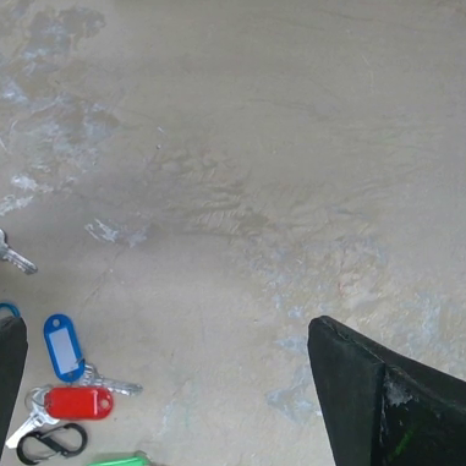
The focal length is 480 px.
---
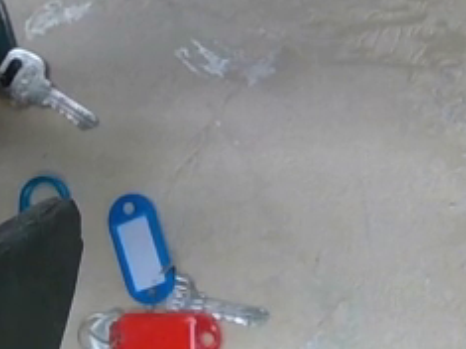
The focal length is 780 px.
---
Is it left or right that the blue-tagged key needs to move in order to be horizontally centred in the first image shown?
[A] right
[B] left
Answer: A
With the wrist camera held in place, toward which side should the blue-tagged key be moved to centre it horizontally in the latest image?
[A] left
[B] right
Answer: B
